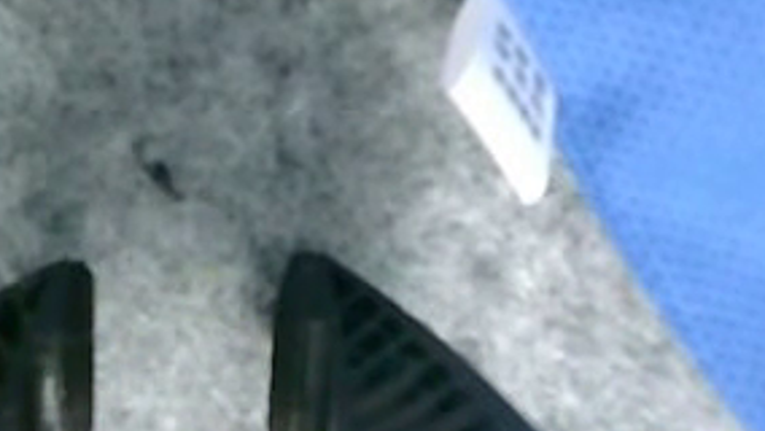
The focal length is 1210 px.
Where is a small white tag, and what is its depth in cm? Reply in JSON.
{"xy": [502, 82], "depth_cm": 11.2}
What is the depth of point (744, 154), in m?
0.12
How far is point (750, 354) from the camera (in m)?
0.12
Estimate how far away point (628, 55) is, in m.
0.12
